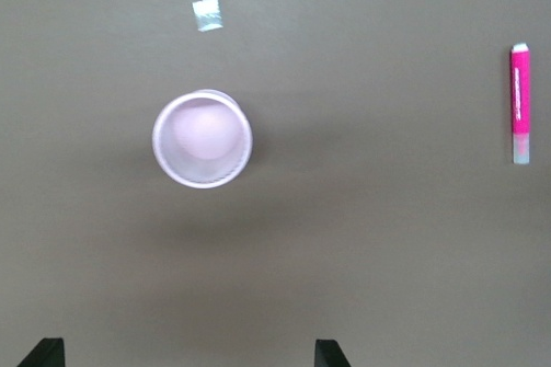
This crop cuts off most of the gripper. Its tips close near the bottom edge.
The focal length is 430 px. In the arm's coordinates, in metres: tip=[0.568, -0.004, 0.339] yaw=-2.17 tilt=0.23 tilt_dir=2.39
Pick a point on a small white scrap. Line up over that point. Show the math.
Small white scrap: pixel (206, 9)
Where the gripper would land: (218, 151)
Gap right in the picture ≈ -0.011 m
Gap up in the picture ≈ 0.154 m
Picture right, in the arm's axes = (cos(yaw), sin(yaw)) = (cos(-2.17), sin(-2.17)) = (-0.564, -0.826)
Picture up, in the arm's axes = (-sin(yaw), cos(yaw)) = (0.826, -0.564)
Move = gap right * picture right + gap up * picture up = -0.011 * (-0.564, -0.826) + 0.154 * (0.826, -0.564) = (0.133, -0.078) m
New position = tip + move = (0.568, -0.004) + (0.133, -0.078) = (0.701, -0.082) m
Distance to move = sqrt(0.133^2 + (-0.078)^2) = 0.154 m
Lined up before moving (within 0.02 m)? 0.154 >= 0.02, so no
